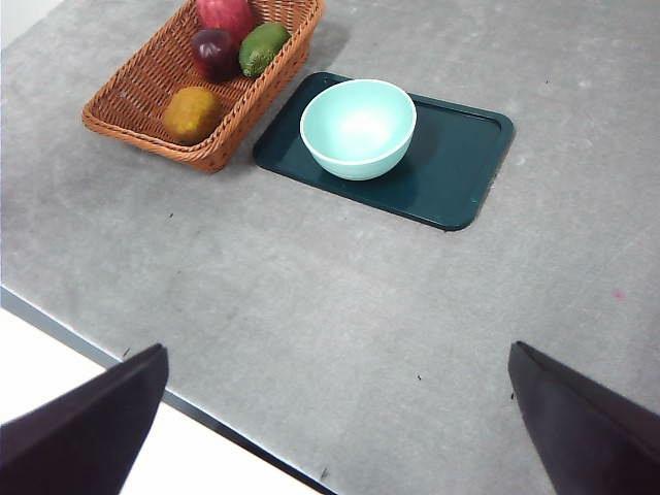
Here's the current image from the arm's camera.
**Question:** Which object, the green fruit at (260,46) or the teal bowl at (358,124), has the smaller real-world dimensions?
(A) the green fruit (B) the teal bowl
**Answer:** A

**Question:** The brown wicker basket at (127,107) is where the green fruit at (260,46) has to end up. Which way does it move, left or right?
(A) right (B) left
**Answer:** B

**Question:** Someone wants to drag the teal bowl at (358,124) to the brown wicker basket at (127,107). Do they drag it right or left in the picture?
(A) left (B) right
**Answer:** A

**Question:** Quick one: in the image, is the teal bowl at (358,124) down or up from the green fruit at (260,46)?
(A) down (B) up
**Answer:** A

